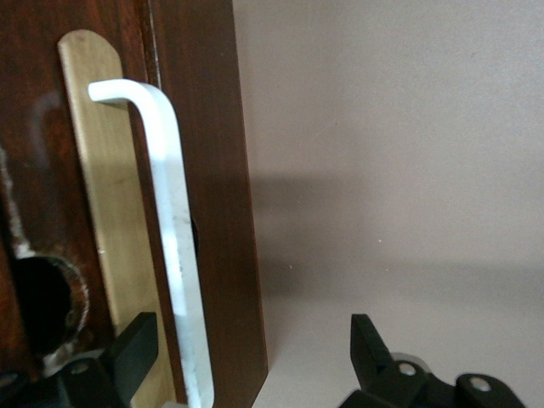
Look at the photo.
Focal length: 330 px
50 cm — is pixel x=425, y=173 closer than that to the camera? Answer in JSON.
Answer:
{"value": true}
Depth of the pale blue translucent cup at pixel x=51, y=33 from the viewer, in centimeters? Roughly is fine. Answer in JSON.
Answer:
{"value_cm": null}
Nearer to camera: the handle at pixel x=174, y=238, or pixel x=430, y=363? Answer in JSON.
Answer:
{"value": "handle at pixel x=174, y=238"}
